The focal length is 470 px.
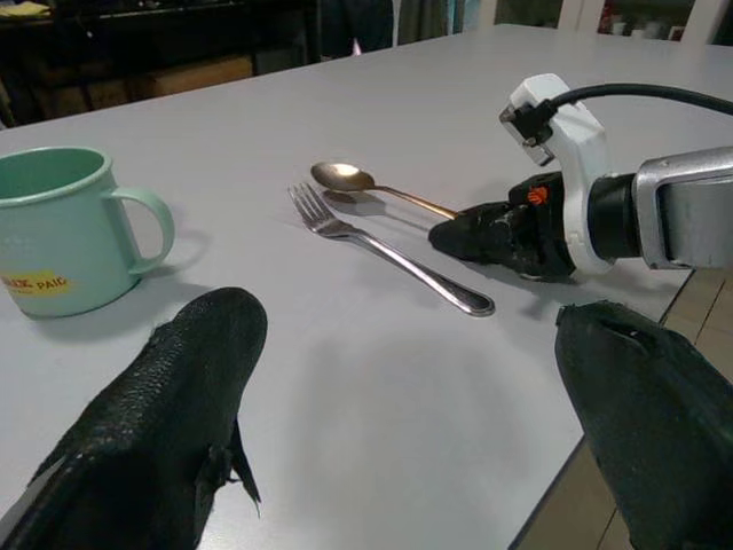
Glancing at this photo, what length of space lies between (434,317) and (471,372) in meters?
0.045

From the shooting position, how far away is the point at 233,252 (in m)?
0.330

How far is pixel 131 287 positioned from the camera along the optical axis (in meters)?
0.298

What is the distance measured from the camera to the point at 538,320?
0.277 metres

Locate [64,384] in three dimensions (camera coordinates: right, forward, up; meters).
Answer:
(-0.157, 0.239, -0.057)

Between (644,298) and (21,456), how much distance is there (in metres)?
0.341

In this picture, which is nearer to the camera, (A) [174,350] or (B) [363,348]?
(A) [174,350]

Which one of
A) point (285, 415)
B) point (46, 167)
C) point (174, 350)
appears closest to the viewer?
point (174, 350)

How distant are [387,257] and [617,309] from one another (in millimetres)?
242

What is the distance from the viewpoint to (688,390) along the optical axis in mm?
65

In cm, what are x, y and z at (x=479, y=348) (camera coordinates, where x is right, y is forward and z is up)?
(6.0, 25.9, -4.2)

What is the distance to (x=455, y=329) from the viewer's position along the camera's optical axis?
0.890ft

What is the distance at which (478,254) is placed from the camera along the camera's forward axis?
1.019 feet

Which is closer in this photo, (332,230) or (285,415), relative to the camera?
(285,415)

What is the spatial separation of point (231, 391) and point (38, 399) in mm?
209

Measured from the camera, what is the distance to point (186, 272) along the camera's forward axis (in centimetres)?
31.4

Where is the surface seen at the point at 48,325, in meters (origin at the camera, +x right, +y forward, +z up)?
(-0.189, 0.274, -0.031)

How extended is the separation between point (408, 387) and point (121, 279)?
0.189m

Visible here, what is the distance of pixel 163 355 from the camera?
69 millimetres

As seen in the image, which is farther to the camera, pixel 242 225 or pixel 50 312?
pixel 242 225

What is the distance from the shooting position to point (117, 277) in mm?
286

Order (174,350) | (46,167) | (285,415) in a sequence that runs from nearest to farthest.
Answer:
(174,350) → (285,415) → (46,167)

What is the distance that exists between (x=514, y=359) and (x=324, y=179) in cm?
22.0
